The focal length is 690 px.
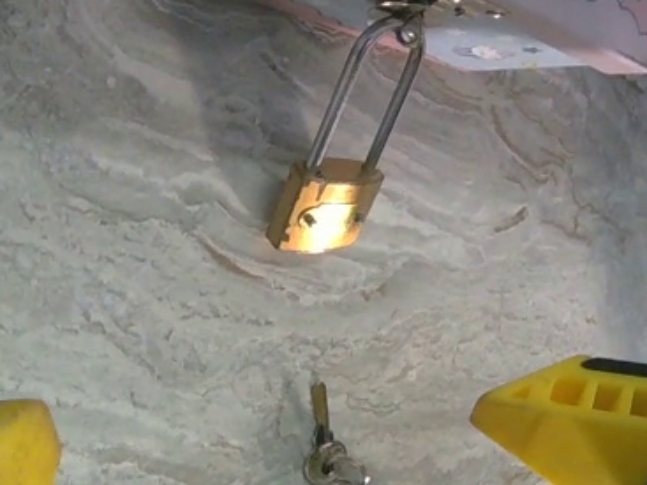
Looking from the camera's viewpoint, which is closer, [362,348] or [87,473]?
[87,473]

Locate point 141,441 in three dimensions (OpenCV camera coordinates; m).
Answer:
(-0.048, 0.053, 0.194)

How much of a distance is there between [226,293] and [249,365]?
0.97 inches

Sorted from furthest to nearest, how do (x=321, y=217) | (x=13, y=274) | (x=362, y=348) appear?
(x=362, y=348)
(x=321, y=217)
(x=13, y=274)

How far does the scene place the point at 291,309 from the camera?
0.222 m

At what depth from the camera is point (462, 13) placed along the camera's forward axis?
0.551ft

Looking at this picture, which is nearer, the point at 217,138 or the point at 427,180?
the point at 217,138

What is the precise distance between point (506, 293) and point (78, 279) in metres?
0.187

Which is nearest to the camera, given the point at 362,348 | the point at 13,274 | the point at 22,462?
the point at 22,462

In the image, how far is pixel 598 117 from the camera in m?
0.331

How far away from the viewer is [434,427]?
275mm

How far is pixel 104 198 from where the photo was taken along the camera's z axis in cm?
17.6

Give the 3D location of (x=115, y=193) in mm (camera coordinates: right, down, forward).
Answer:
(-52, -13, 178)

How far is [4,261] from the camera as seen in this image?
0.163 m

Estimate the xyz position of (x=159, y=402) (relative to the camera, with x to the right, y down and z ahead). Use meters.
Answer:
(-0.044, 0.043, 0.196)

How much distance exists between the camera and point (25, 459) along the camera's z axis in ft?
0.307

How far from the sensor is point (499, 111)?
0.278m

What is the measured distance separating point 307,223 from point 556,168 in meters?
0.161

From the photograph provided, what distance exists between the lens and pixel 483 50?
213mm

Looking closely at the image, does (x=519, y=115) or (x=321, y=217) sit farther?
(x=519, y=115)

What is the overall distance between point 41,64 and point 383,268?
132 mm

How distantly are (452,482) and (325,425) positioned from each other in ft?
0.272
